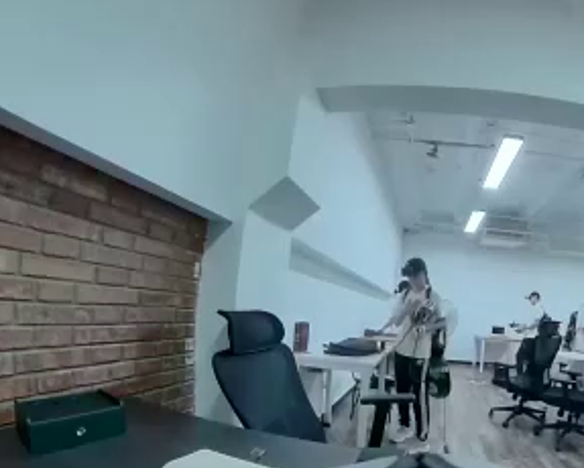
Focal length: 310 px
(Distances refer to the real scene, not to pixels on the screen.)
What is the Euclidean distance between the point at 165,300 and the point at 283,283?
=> 0.63 meters or so.
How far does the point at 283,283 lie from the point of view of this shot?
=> It's roughly 1.68 meters from the lens.
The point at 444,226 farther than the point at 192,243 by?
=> Roughly 3.31 meters farther from the camera.
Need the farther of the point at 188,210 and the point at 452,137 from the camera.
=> The point at 452,137 lies farther out.
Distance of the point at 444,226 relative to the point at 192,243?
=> My estimate is 4.37 meters.
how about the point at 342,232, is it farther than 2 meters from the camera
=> Yes
